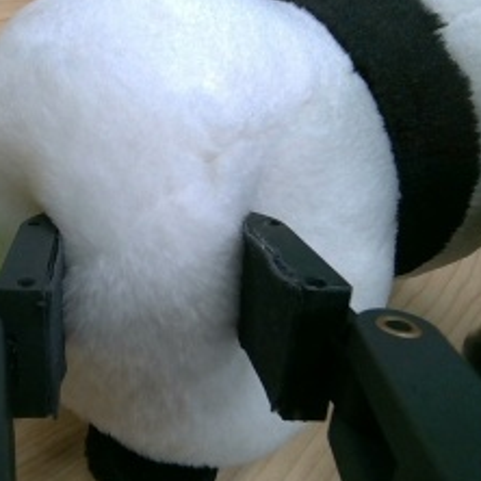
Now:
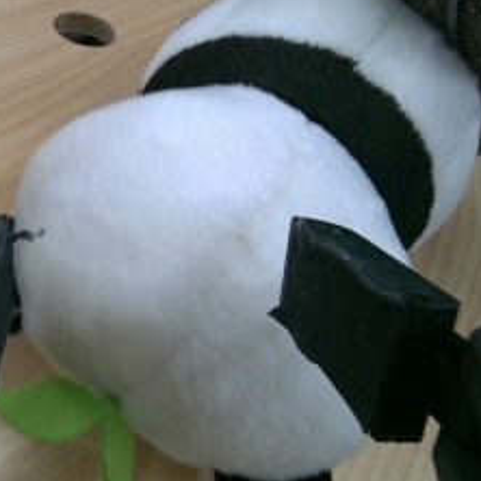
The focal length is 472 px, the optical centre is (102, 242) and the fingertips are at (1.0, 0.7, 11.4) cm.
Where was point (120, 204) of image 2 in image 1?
[80, 62]
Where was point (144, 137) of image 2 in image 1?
out of view
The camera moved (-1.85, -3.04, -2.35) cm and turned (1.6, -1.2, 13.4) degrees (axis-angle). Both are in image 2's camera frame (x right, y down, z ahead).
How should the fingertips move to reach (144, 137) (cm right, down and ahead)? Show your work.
Match in image 1: out of view, so can't triangulate
Depth by eye ≈ 14.5 cm
Right of the camera = (x - centre x) * depth / focal length = (144 - 102) * 14.5 / 472 = 1.3 cm
Down from the camera = (y - centre y) * depth / focal length = (137 - 242) * 14.5 / 472 = -3.2 cm
From the fingertips = (right, down, depth) - fingertips = (1.3, -3.2, 14.5) - (1.0, 0.7, 11.4) = (0.3, -3.9, 3.1) cm
Would closing now pinch that exact spot? no
